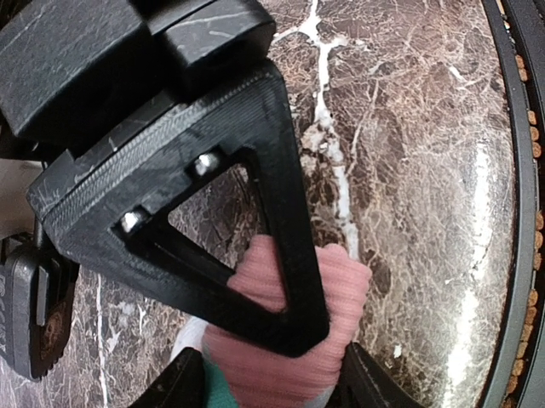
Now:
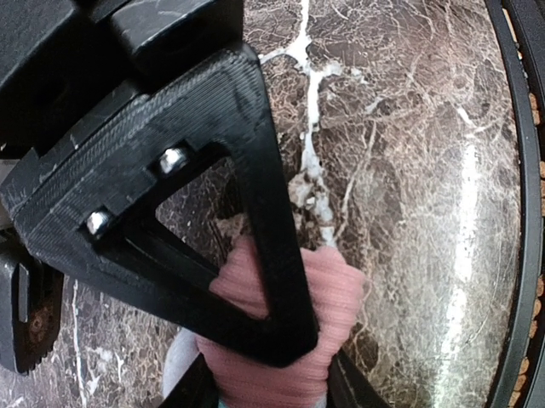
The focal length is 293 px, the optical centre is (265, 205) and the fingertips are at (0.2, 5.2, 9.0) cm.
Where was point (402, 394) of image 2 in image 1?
[416, 321]
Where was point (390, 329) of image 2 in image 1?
[400, 255]
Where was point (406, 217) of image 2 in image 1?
[408, 155]
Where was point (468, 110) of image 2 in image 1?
[459, 68]
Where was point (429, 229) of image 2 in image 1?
[429, 164]
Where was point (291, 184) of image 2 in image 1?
[306, 134]
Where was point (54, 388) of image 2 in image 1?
[73, 353]
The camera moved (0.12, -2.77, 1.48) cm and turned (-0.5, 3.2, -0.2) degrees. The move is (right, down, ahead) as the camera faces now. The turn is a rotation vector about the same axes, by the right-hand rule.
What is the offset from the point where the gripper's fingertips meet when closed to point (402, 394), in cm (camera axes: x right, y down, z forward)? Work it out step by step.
In image 1: (416, 321)
Lens distortion: too large to triangulate
Depth ≈ 8.8 cm
Right of the camera ≈ 5.3 cm
Down from the camera ≈ 7.3 cm
Offset = (right, down, depth) - fingertips = (5.3, 7.3, 8.8) - (0.2, 5.2, 9.0) = (5.1, 2.1, -0.2) cm
Between the fingers? no
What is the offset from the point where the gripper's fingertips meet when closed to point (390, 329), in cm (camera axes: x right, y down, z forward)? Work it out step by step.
In image 1: (400, 255)
Lens distortion: too large to triangulate
Depth ≈ 9.7 cm
Right of the camera ≈ 4.7 cm
Down from the camera ≈ 4.7 cm
Offset = (right, down, depth) - fingertips = (4.7, 4.7, 9.7) - (0.2, 5.2, 9.0) = (4.5, -0.5, 0.7) cm
Between the fingers? maybe
